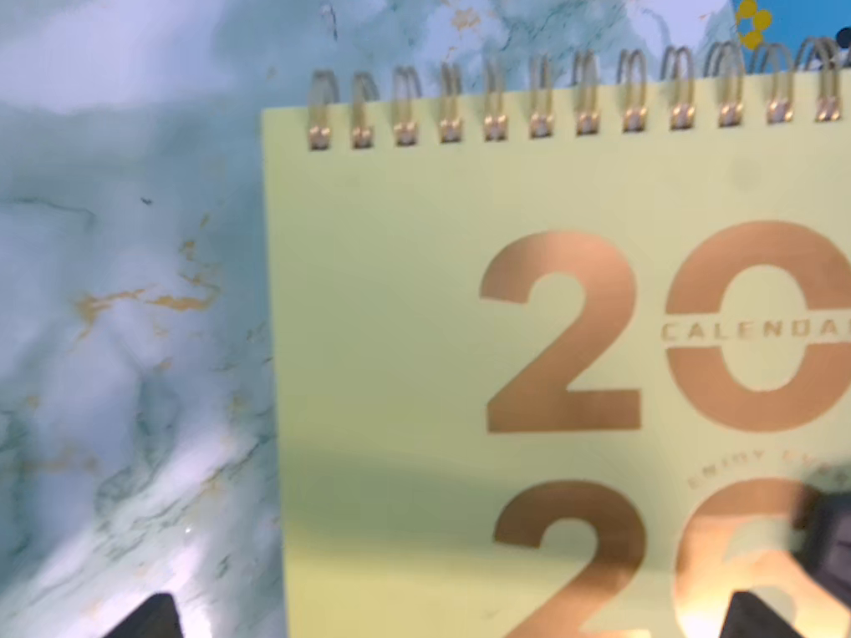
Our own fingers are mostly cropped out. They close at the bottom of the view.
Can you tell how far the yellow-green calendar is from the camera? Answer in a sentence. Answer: Relative to the camera, the yellow-green calendar sits at a depth of 10.4 centimeters.
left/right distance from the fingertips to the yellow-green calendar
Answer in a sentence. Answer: Compared with the fingertips, the yellow-green calendar sits off to the side by 3.8 centimeters to the right.
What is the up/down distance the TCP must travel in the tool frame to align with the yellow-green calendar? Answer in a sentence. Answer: The TCP, moving up or down in the tool frame to center on the yellow-green calendar, needs to go 4.0 centimeters up.
